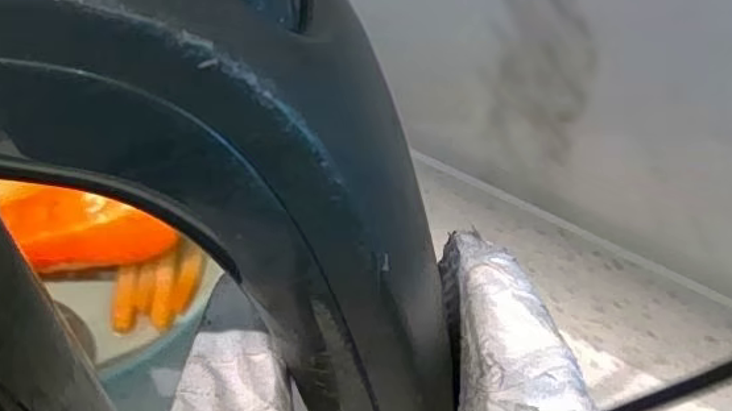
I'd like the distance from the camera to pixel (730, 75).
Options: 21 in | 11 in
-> 11 in
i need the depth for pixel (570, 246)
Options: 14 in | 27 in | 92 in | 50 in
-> 14 in
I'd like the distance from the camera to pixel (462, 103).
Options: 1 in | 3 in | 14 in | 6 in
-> 14 in
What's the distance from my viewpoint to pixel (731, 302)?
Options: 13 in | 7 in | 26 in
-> 13 in
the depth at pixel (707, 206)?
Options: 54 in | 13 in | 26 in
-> 13 in
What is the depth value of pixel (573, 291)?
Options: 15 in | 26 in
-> 15 in
